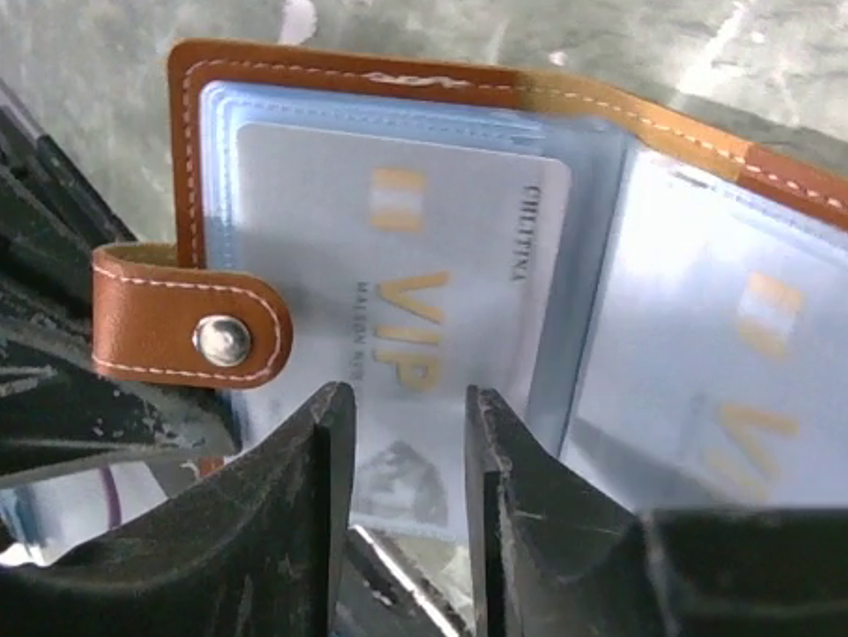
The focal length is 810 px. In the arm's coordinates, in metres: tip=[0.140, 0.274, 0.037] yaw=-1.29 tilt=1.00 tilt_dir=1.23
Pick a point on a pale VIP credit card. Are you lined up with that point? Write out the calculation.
Pale VIP credit card: pixel (813, 376)
Going straight down, the gripper lands at: (417, 401)
Error right in the picture ≈ 0.060 m
Error up in the picture ≈ 0.021 m
Picture right, in the arm's axes = (cos(yaw), sin(yaw)) = (cos(-1.29), sin(-1.29)) = (0.277, -0.961)
Picture up, in the arm's axes = (-sin(yaw), cos(yaw)) = (0.961, 0.277)
Move = error right · picture right + error up · picture up = 0.060 · (0.277, -0.961) + 0.021 · (0.961, 0.277) = (0.037, -0.052) m
Target = tip + move = (0.140, 0.274) + (0.037, -0.052) = (0.177, 0.222) m
Distance to move = √(0.037² + (-0.052)²) = 0.064 m
Lined up (within 0.02 m)? 0.064 ≥ 0.02, so no
